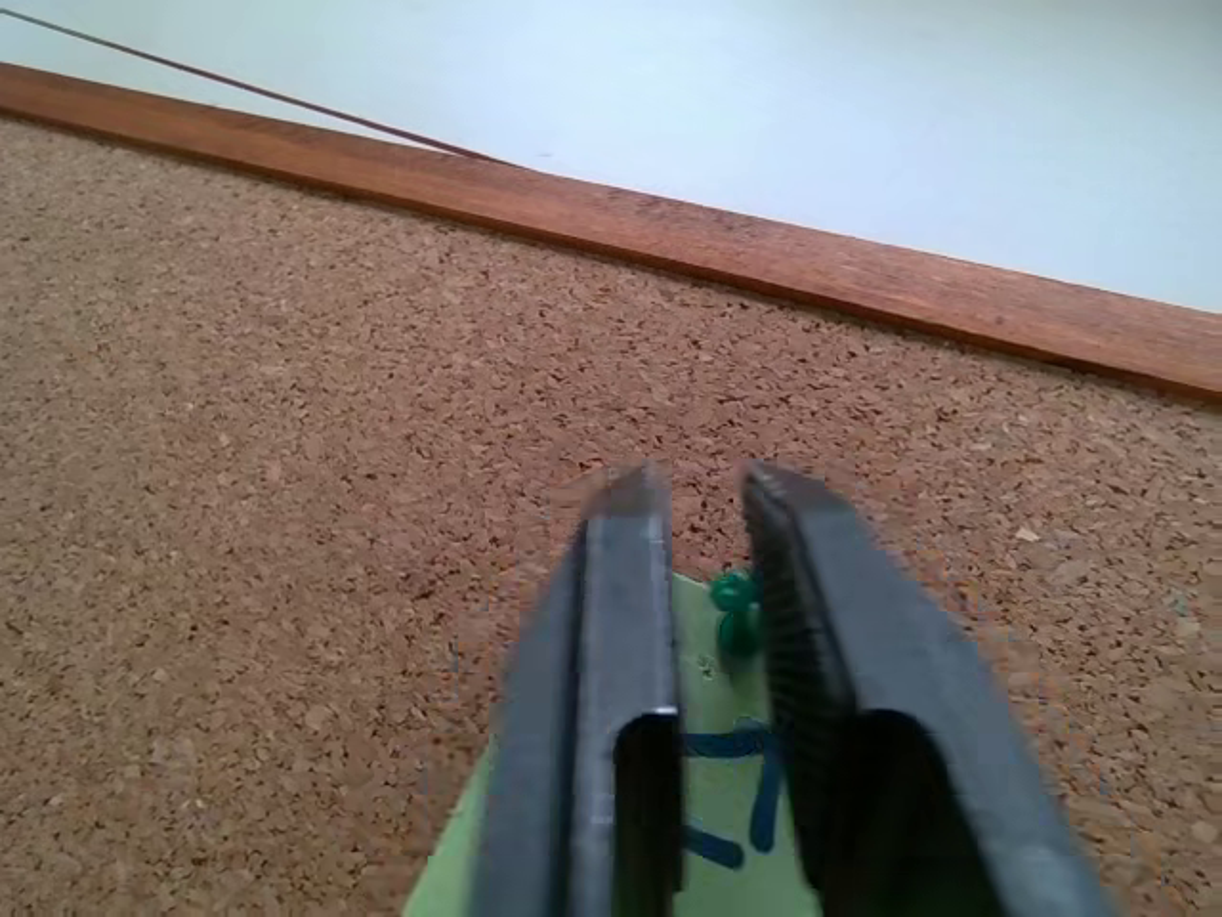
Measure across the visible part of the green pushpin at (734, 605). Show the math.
Real size: about 1.2 cm
Opposite edges: (730, 572), (741, 657)
Size in pixels = sqrt((741 - 730)^2 + (657 - 572)^2) = 86 px
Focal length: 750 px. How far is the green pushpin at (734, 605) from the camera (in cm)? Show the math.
Distance from the camera = focal length * real size / size in pixels = 750 * 1.2 / 86 = 10.5 cm
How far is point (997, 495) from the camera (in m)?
0.11
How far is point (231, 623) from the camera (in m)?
0.11
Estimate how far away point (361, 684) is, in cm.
10.6
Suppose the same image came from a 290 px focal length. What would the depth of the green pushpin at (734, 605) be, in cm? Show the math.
Distance from the camera = focal length * real size / size in pixels = 290 * 1.2 / 86 = 4.0 cm
